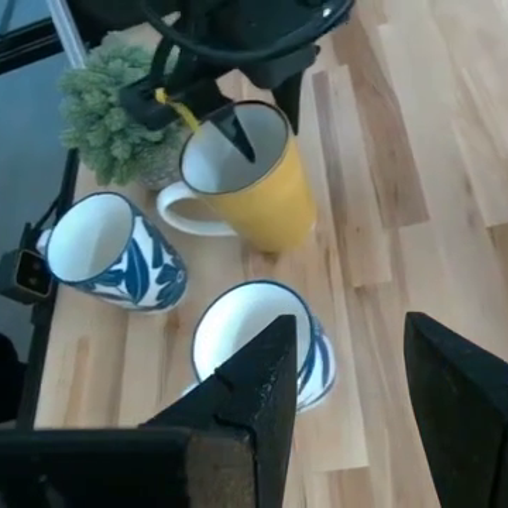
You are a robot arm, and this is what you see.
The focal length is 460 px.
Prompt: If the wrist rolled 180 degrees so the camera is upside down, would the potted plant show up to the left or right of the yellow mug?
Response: right

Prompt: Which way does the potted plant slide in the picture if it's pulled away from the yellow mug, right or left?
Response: left

